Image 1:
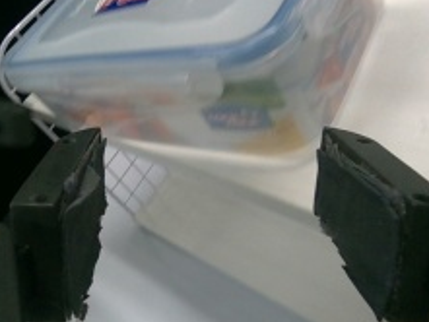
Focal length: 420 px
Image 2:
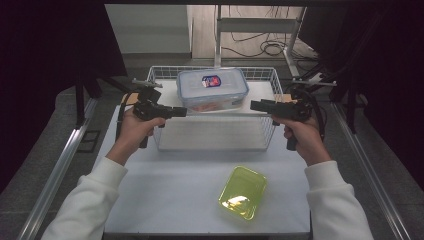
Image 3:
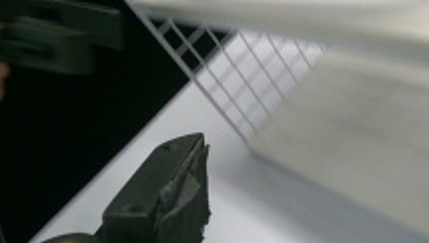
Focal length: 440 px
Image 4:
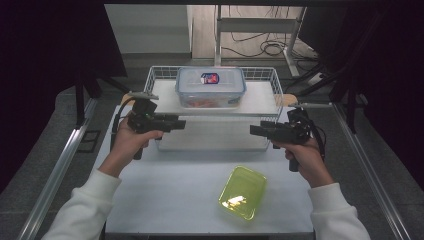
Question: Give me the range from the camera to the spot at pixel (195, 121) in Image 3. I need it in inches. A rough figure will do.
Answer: It's roughly 23 inches from the lens.

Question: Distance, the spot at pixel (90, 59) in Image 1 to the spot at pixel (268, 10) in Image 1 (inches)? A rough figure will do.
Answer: Somewhere around 3 inches.

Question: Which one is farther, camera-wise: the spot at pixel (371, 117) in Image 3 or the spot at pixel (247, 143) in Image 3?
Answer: The spot at pixel (247, 143) in Image 3.

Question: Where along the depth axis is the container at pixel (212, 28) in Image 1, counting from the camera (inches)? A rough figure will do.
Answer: Roughly 6 inches.

